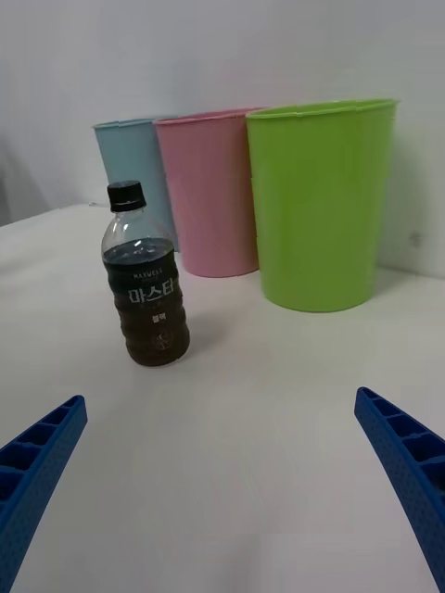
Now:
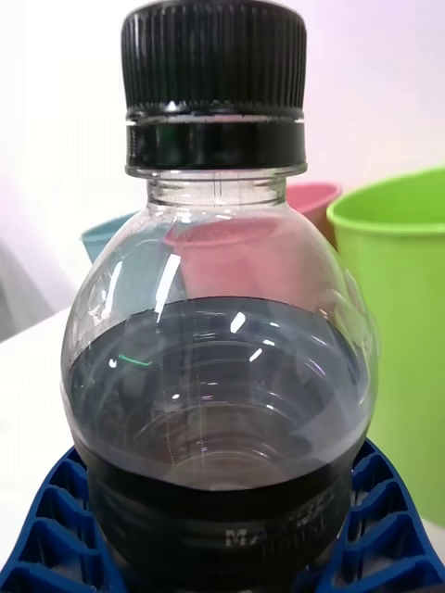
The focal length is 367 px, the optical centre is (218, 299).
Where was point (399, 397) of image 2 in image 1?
[269, 223]
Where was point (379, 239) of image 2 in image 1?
[260, 121]
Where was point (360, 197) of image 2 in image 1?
[276, 113]
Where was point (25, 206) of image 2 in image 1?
[39, 107]
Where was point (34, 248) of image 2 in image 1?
[42, 148]
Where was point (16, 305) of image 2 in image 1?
[16, 204]
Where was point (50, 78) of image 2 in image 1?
out of view
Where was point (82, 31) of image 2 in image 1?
out of view
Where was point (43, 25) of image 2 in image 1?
out of view
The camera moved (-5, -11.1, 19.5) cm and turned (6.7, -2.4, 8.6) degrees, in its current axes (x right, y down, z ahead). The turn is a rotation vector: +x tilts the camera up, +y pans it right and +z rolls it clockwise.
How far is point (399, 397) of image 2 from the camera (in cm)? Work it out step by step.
In image 1: (269, 223)
Lens distortion: small
With the camera's turn undone = (269, 223) rotated by (-6.7, 2.4, -8.6) degrees = (275, 259)
Parallax in y = 259 - 397 = -138 px
Pixels from centre = 259 - 299 = -40 px
Depth = (focal length * move down - pixels from centre * move ahead) / parallax = (367 * (-11.1) - (-40) * 19.5) / (-138) = (-4073.7 - (-780)) / (-138) = -3293.7 / (-138) = 23.9 cm
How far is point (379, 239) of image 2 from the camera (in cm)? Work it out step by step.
In image 1: (260, 121)
Lens distortion: small
With the camera's turn undone = (260, 121) rotated by (-6.7, 2.4, -8.6) degrees = (250, 166)
Parallax in x = 250 - 379 = -129 px
Pixels from centre = 250 - 218 = 32 px
Depth = (focal length * move right - pixels from centre * move ahead) / parallax = (367 * (-5) - 32 * 19.5) / (-129) = (-1835 - 624) / (-129) = -2459 / (-129) = 19.1 cm
